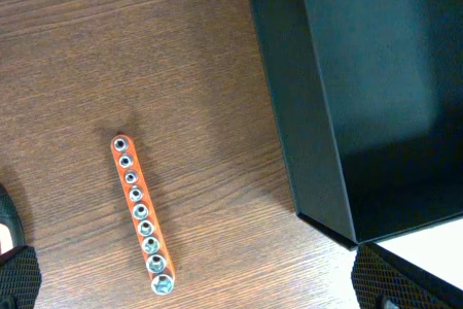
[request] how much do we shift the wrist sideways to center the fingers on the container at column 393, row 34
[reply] 16.0cm right
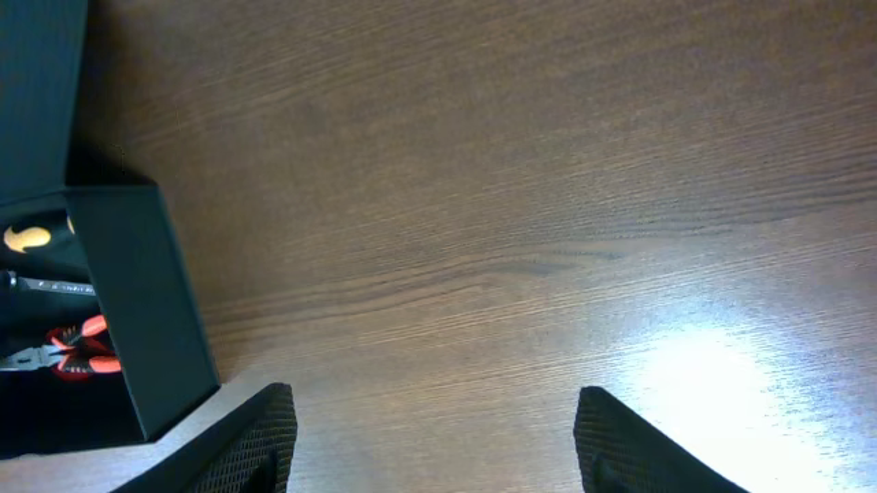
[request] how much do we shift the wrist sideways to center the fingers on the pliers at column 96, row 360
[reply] 28.3cm left
